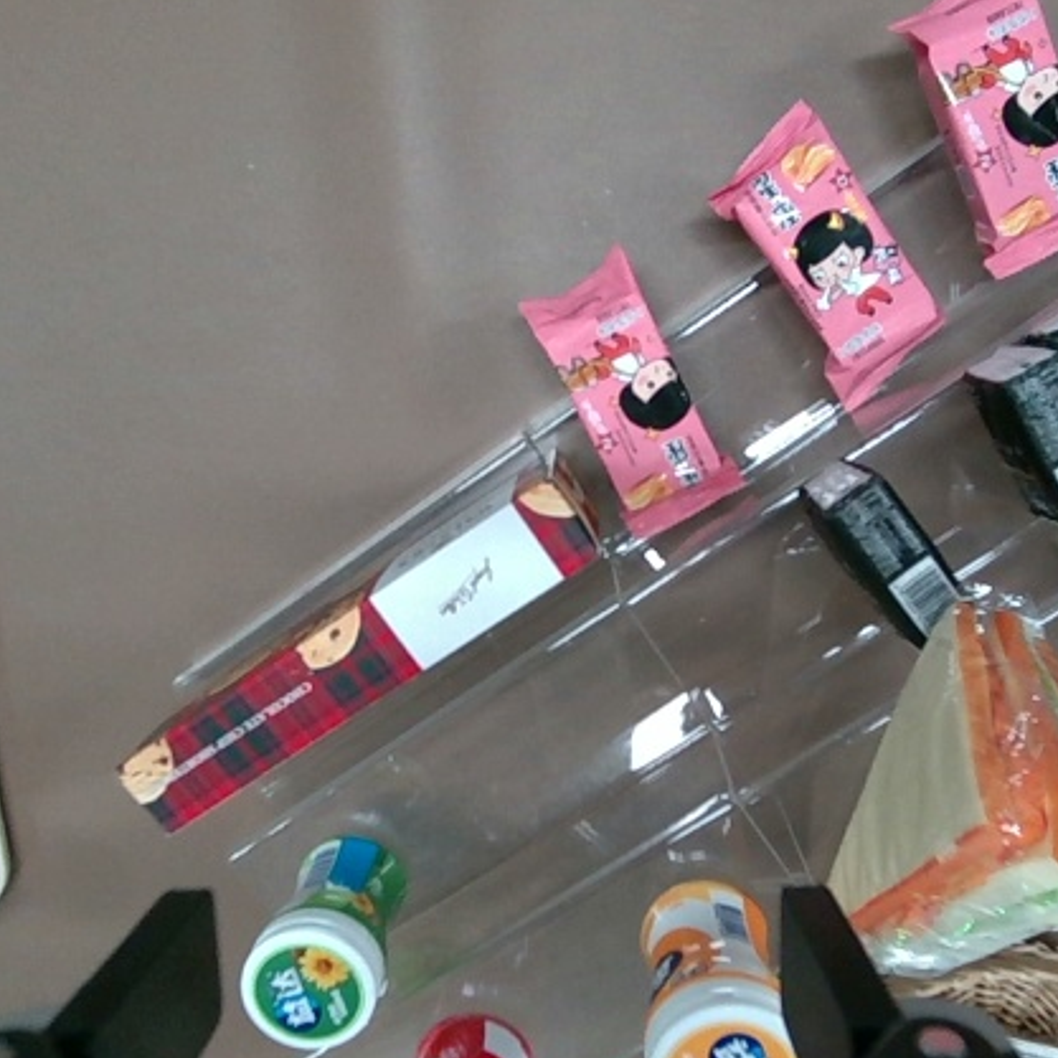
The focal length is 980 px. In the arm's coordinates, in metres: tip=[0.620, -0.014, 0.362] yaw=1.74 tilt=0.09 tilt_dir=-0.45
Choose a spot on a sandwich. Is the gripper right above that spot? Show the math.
Sandwich: pixel (995, 833)
Going straight down, the gripper lands at: (580, 565)
Error right in the image ≈ 0.128 m
Error up in the image ≈ -0.055 m
Image right, in the arm's axes = (cos(yaw), sin(yaw)) = (cos(1.74), sin(1.74)) = (-0.168, 0.986)
Image up, in the arm's axes = (-sin(yaw), cos(yaw)) = (-0.986, -0.168)
Move = error right × image right + error up × image up = 0.128 × (-0.168, 0.986) + (-0.055) × (-0.986, -0.168) = (0.033, 0.135) m
Target = tip + move = (0.620, -0.014) + (0.033, 0.135) = (0.653, 0.121) m
Distance to move = √(0.033² + 0.135²) = 0.139 m
Lined up (within 0.02 m)? 0.139 ≥ 0.02, so no
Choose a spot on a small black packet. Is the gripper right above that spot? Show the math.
Small black packet: pixel (858, 516)
Going straight down, the gripper lands at: (580, 565)
Error right in the image ≈ 0.108 m
Error up in the image ≈ 0.024 m
Image right, in the arm's axes = (cos(yaw), sin(yaw)) = (cos(1.74), sin(1.74)) = (-0.168, 0.986)
Image up, in the arm's axes = (-sin(yaw), cos(yaw)) = (-0.986, -0.168)
Move = error right × image right + error up × image up = 0.108 × (-0.168, 0.986) + 0.024 × (-0.986, -0.168) = (-0.042, 0.102) m
Target = tip + move = (0.620, -0.014) + (-0.042, 0.102) = (0.578, 0.088) m
Distance to move = √((-0.042)² + 0.102²) = 0.110 m
Lined up (within 0.02 m)? 0.110 ≥ 0.02, so no
